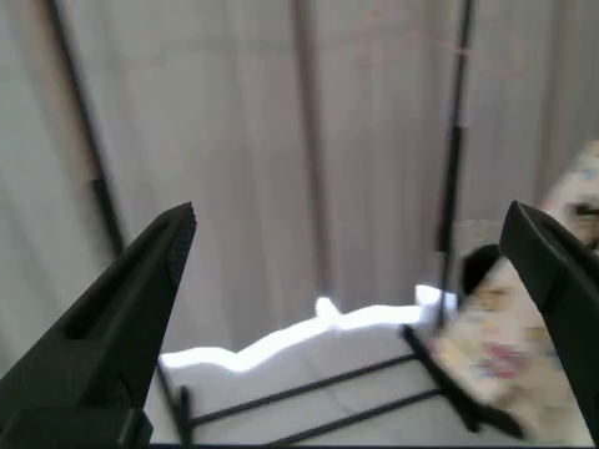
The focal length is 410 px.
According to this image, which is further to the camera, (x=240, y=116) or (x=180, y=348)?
(x=180, y=348)

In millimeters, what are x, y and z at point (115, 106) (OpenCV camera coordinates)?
(-458, -295, 1029)

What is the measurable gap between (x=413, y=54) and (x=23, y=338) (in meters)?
1.37

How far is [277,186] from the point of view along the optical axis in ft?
3.94

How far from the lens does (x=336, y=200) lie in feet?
4.14

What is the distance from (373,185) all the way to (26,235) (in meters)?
0.98

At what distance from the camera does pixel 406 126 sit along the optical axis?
1.19 m

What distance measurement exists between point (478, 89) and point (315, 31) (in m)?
0.52

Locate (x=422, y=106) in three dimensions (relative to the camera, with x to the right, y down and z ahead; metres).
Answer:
(0.363, -0.348, 1.179)

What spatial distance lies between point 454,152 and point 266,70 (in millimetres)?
529

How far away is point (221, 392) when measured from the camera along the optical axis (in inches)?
46.99

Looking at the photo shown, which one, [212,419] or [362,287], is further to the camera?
[362,287]

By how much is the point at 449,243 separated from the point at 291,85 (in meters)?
0.59

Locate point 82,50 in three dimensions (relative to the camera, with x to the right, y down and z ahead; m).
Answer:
(-0.505, -0.408, 0.963)

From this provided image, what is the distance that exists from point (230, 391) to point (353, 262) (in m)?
0.55

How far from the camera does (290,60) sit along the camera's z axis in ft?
3.51

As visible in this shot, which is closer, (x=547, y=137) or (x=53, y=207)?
(x=53, y=207)

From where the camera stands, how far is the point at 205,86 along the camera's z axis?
104.6 cm

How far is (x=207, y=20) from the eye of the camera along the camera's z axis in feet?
3.25

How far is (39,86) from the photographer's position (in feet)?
3.19

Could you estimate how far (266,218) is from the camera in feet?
4.03
